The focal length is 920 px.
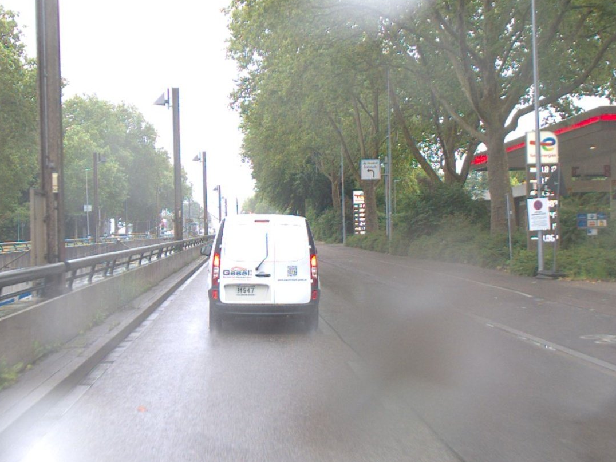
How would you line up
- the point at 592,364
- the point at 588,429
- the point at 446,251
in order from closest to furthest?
the point at 588,429 < the point at 592,364 < the point at 446,251

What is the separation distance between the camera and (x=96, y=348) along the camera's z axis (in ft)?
37.1

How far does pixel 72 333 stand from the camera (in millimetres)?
11803

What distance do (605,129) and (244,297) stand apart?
2707cm

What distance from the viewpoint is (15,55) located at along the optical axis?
6219cm

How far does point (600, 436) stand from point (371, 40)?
4198cm

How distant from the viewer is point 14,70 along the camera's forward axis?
62.6m

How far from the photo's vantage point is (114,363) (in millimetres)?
11286

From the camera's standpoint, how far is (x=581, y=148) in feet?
152

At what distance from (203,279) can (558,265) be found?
49.1 feet

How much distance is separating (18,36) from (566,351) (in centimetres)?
6159

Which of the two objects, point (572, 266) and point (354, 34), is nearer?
point (572, 266)

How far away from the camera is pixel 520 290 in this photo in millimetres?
21766

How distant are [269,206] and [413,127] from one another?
2113 inches

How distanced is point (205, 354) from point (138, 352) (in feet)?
3.01

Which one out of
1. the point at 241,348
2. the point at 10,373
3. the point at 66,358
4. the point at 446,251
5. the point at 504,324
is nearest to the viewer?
the point at 10,373

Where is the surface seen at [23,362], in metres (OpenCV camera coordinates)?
(-2.81, 1.23, 9.01)

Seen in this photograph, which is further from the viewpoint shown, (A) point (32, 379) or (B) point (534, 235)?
(B) point (534, 235)

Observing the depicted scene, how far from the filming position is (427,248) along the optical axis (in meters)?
41.4

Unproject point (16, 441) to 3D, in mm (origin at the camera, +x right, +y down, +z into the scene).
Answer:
(-2115, 1457, 6605)

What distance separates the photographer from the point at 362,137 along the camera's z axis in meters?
71.5

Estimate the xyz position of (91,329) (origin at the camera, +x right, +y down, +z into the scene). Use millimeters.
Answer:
(-3012, 1309, 12732)

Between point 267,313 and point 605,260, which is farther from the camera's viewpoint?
point 605,260
